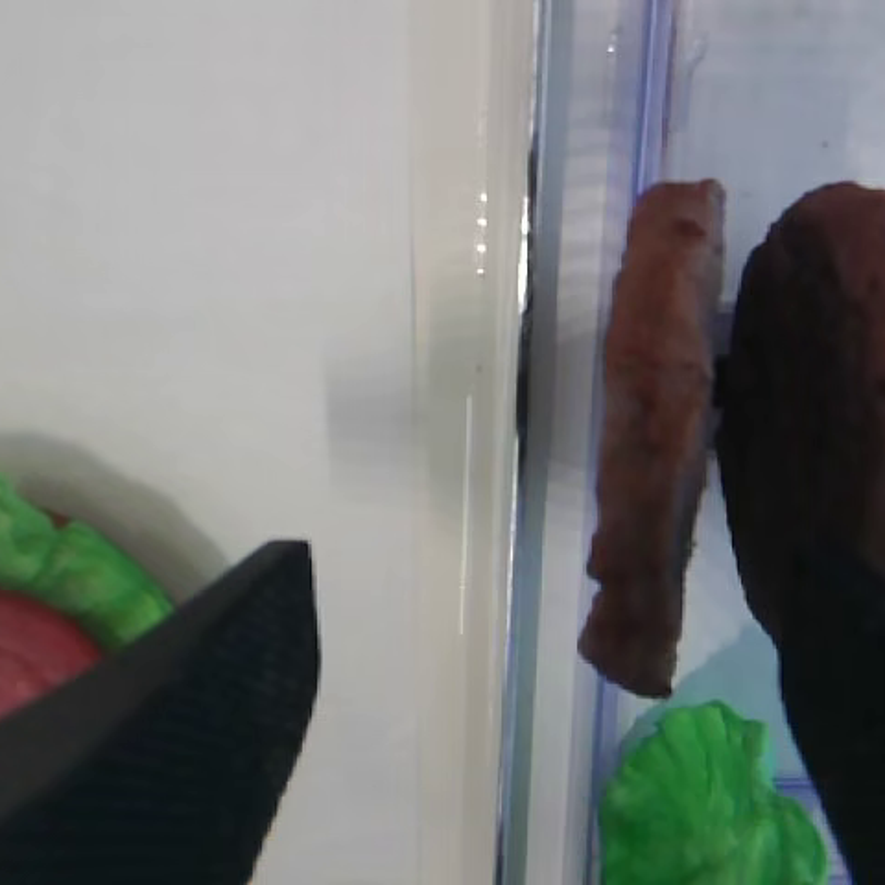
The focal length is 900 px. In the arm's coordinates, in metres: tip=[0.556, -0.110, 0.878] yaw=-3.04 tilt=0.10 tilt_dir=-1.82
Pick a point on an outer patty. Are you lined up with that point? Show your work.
Outer patty: pixel (861, 408)
Going straight down, the gripper lands at: (533, 405)
Offset right in the picture: about 0.045 m
Offset up in the picture: about 0.024 m
Picture right, in the arm's axes = (cos(yaw), sin(yaw)) = (cos(-3.04), sin(-3.04)) = (-0.995, -0.101)
Picture up, in the arm's axes = (-sin(yaw), cos(yaw)) = (0.101, -0.995)
Move = offset right * picture right + offset up * picture up = 0.045 * (-0.995, -0.101) + 0.024 * (0.101, -0.995) = (-0.042, -0.028) m
Target = tip + move = (0.556, -0.110) + (-0.042, -0.028) = (0.514, -0.138) m
Distance to move = sqrt((-0.042)^2 + (-0.028)^2) = 0.050 m
Lined up (within 0.02 m)? 0.050 >= 0.02, so no
